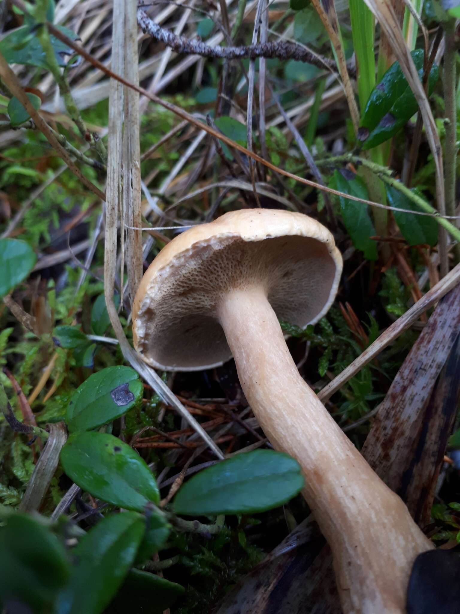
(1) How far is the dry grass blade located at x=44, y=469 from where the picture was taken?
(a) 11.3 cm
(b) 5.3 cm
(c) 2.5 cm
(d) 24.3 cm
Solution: a
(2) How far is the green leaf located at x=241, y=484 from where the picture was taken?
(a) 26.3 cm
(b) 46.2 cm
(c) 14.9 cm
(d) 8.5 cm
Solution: d
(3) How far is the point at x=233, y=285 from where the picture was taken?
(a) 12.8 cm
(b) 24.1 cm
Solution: a
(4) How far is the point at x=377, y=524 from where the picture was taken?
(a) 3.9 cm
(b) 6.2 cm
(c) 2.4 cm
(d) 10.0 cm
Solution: d
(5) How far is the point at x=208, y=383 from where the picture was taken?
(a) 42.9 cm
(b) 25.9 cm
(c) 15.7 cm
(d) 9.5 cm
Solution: c
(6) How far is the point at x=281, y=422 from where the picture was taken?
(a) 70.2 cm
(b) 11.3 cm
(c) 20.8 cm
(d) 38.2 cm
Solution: b
